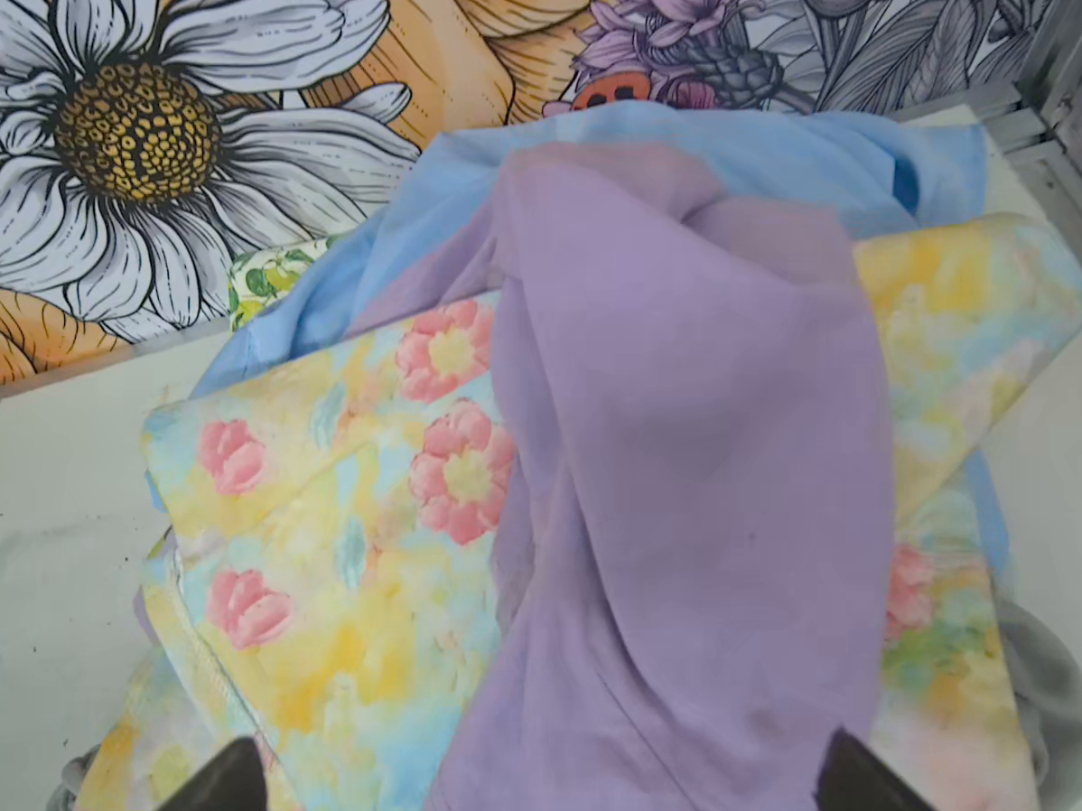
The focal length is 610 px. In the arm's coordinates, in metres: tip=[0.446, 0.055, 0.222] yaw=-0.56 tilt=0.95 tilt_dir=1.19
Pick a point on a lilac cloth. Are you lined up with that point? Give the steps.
Lilac cloth: at (693, 554)
Spot straight below the gripper: (620, 757)
Offset right in the picture ≈ 0.030 m
Offset up in the picture ≈ 0.054 m
Picture right, in the arm's axes = (cos(yaw), sin(yaw)) = (cos(-0.56), sin(-0.56)) = (0.847, -0.531)
Picture up, in the arm's axes = (-sin(yaw), cos(yaw)) = (0.531, 0.847)
Move = offset right * picture right + offset up * picture up = 0.030 * (0.847, -0.531) + 0.054 * (0.531, 0.847) = (0.054, 0.030) m
Target = tip + move = (0.446, 0.055) + (0.054, 0.030) = (0.500, 0.085) m
Length of the move = sqrt(0.054^2 + 0.030^2) = 0.062 m
Lined up (within 0.02 m)? 0.062 >= 0.02, so no
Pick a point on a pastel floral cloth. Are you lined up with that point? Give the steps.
Pastel floral cloth: at (331, 474)
Spot straight below the gripper: (620, 757)
Offset right in the picture ≈ -0.105 m
Offset up in the picture ≈ 0.094 m
Picture right, in the arm's axes = (cos(yaw), sin(yaw)) = (cos(-0.56), sin(-0.56)) = (0.847, -0.531)
Picture up, in the arm's axes = (-sin(yaw), cos(yaw)) = (0.531, 0.847)
Move = offset right * picture right + offset up * picture up = -0.105 * (0.847, -0.531) + 0.094 * (0.531, 0.847) = (-0.039, 0.135) m
Target = tip + move = (0.446, 0.055) + (-0.039, 0.135) = (0.407, 0.190) m
Length of the move = sqrt((-0.039)^2 + 0.135^2) = 0.141 m
Lined up (within 0.02 m)? 0.141 >= 0.02, so no
